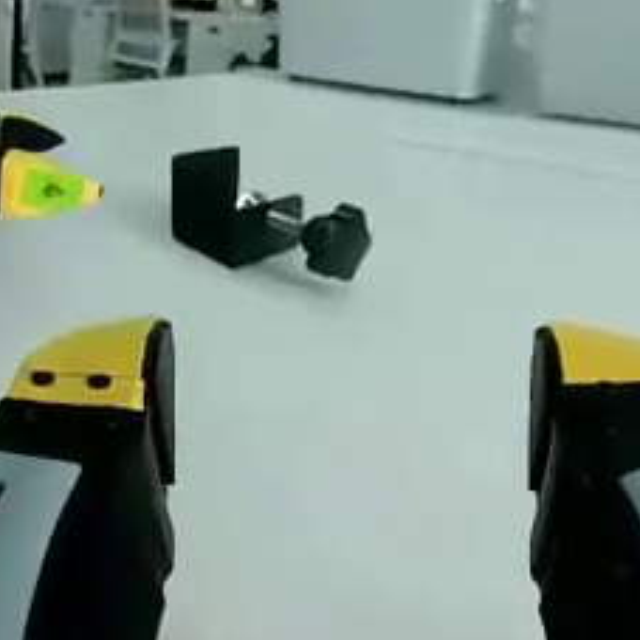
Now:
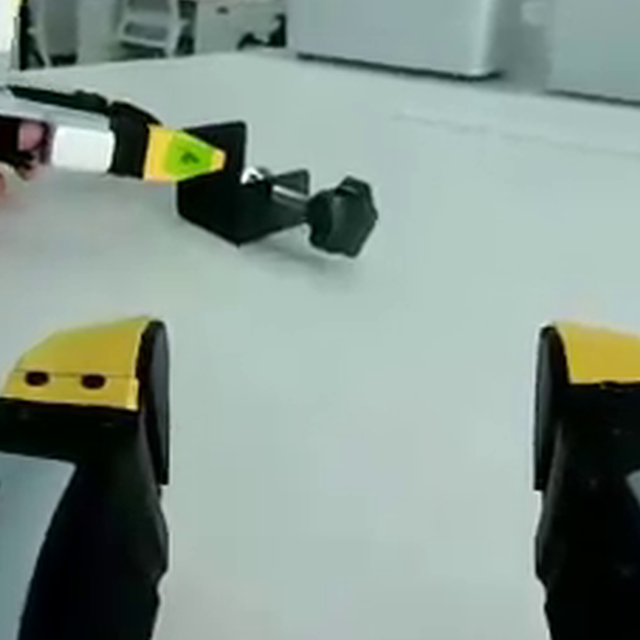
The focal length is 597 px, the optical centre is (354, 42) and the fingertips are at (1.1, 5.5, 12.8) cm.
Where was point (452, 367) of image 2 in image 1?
[445, 386]
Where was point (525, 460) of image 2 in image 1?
[519, 464]
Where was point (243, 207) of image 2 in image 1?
[238, 231]
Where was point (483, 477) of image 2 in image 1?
[476, 493]
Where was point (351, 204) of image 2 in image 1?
[344, 229]
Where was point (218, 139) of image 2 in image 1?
[211, 164]
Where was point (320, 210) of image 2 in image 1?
[315, 234]
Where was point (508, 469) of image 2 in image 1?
[501, 482]
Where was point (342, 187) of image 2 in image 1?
[336, 213]
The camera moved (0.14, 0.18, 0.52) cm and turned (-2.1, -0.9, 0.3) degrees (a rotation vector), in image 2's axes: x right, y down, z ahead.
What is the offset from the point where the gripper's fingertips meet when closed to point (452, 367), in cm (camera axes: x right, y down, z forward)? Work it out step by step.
Match in image 1: (445, 386)
Lens distortion: too large to triangulate
Depth by eye ≈ 19.6 cm
Right of the camera ≈ 3.6 cm
Down from the camera ≈ 12.1 cm
Offset = (right, down, depth) − fingertips = (3.6, 12.1, 19.6) − (1.1, 5.5, 12.8) = (2.5, 6.6, 6.8) cm
Between the fingers? no
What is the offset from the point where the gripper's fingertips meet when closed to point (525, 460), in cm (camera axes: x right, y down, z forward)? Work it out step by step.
Match in image 1: (519, 464)
Lens distortion: too large to triangulate
Depth by eye ≈ 14.2 cm
Right of the camera ≈ 5.2 cm
Down from the camera ≈ 12.6 cm
Offset = (right, down, depth) − fingertips = (5.2, 12.6, 14.2) − (1.1, 5.5, 12.8) = (4.1, 7.1, 1.4) cm
Between the fingers? no
